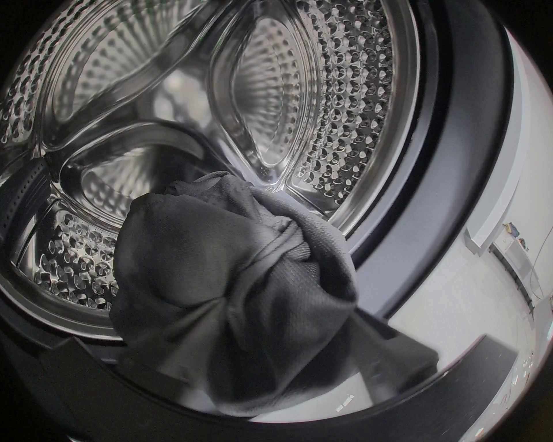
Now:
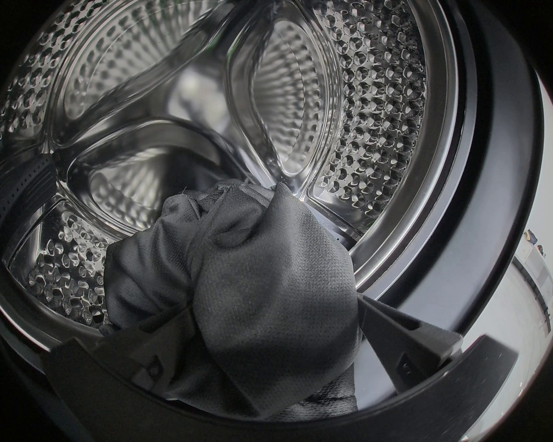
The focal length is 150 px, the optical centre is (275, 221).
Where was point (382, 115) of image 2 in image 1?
[356, 112]
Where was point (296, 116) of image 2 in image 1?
[276, 108]
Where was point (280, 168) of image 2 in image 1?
[259, 160]
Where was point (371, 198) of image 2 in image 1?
[341, 188]
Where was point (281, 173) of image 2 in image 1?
[261, 164]
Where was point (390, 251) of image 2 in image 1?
[345, 235]
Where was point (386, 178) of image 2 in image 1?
[355, 170]
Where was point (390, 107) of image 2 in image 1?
[363, 105]
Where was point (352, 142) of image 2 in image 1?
[327, 136]
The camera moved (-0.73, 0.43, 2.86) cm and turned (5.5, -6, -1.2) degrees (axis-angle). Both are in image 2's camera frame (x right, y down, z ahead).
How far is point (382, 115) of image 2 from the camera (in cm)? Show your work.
Match in image 1: (356, 112)
Lens distortion: too large to triangulate
Depth ≈ 17.0 cm
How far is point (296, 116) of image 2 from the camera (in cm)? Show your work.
Match in image 1: (276, 108)
Lens distortion: too large to triangulate
Depth ≈ 26.8 cm
